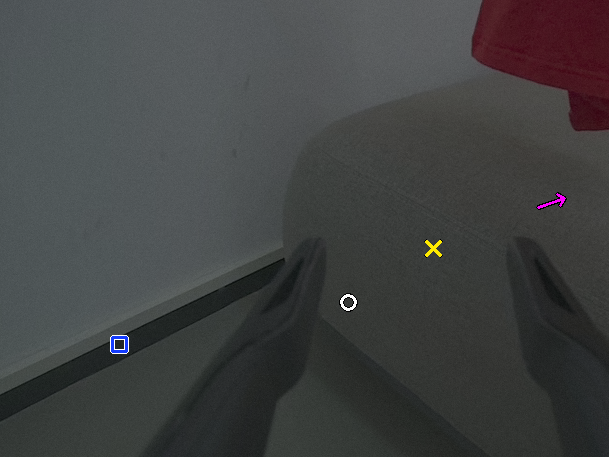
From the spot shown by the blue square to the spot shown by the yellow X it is 482 mm.
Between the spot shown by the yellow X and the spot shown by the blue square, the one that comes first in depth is the spot shown by the yellow X.
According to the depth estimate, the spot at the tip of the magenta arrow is 400 mm from the camera.
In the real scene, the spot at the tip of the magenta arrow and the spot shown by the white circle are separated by 273 mm, point to point.
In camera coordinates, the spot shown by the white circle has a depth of 548 mm.
